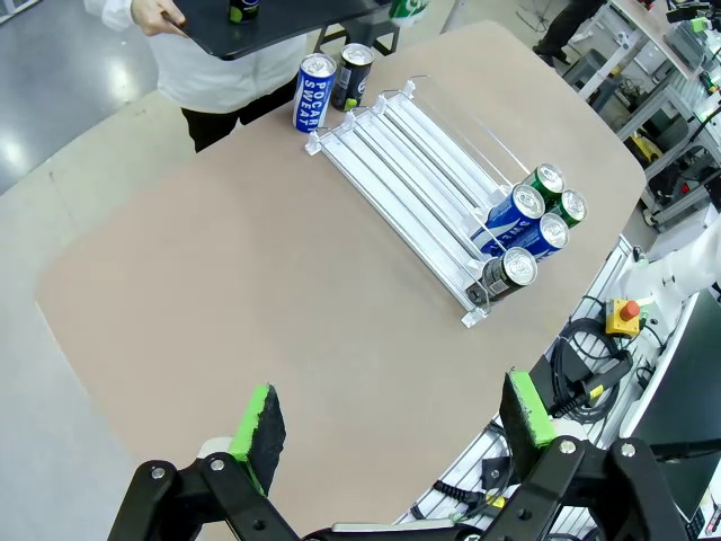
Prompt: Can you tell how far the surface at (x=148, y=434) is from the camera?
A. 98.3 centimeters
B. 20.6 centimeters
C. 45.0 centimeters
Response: C

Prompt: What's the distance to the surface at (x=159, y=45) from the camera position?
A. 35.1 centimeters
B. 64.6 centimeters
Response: B

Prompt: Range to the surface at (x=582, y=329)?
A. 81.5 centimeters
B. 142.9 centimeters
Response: A

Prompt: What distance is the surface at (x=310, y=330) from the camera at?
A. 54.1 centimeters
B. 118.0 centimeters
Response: A

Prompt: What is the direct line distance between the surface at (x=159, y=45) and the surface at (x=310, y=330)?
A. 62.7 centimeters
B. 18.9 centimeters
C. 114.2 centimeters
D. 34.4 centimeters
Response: A

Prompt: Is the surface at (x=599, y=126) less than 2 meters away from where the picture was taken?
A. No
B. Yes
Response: B

